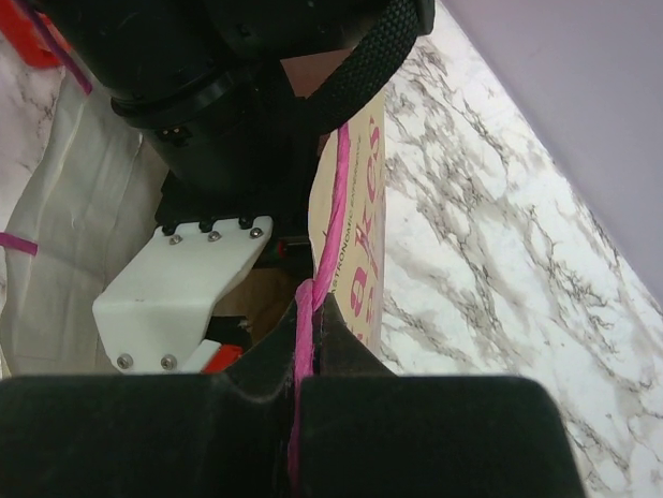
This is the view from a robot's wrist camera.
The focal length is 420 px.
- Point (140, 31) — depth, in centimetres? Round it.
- The camera is 13 centimetres from point (140, 31).
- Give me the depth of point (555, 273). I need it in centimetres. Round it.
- 50 centimetres, roughly.
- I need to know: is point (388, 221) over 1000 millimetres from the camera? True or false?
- False.
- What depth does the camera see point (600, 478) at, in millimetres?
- Maybe 435 millimetres.
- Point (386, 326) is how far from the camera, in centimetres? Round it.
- Close to 42 centimetres.
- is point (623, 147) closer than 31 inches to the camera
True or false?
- True.
